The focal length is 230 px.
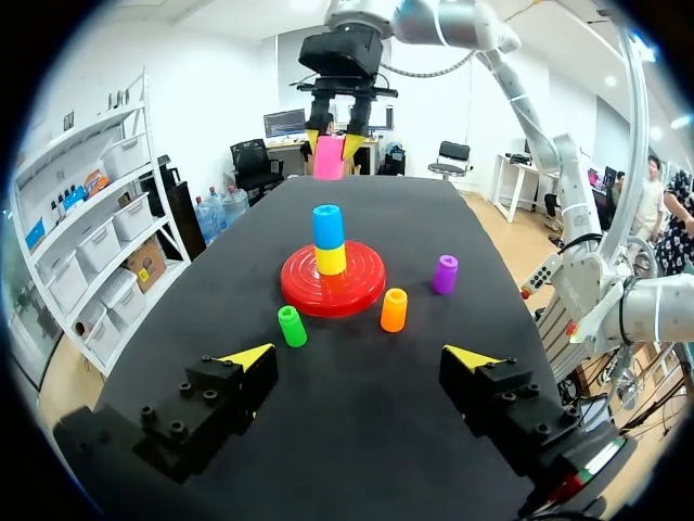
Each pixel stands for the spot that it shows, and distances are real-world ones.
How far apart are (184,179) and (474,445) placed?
2.551 meters

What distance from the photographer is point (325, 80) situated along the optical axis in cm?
21.6

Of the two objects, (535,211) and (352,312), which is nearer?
(352,312)

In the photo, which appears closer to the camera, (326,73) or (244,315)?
(326,73)

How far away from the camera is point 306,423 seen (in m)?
0.192

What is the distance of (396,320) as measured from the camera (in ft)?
0.919

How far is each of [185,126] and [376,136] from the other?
7.514 ft

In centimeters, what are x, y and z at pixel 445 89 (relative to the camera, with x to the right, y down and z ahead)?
(122.6, -246.3, 232.9)

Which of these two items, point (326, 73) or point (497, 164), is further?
point (497, 164)

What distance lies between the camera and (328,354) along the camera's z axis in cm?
26.5

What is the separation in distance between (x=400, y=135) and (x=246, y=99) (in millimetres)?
2197

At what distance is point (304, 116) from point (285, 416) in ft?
10.828

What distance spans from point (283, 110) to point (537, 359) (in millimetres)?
3864

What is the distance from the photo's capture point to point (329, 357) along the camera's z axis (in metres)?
0.262

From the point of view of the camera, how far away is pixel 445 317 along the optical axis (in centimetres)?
30.8

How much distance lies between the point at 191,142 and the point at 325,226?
92.88 inches

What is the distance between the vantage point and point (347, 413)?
20.4 cm

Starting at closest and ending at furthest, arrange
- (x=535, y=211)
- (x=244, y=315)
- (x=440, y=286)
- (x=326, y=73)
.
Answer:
(x=326, y=73)
(x=244, y=315)
(x=440, y=286)
(x=535, y=211)

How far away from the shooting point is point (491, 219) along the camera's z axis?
2429 millimetres

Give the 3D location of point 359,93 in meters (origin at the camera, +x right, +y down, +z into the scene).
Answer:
(0.002, -0.208, 0.221)

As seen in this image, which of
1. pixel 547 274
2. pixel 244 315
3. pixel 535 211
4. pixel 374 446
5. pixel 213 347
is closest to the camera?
pixel 374 446

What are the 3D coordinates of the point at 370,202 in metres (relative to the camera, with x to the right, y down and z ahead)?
(0.037, -0.184, 0.651)

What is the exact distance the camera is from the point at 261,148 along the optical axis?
222.6cm
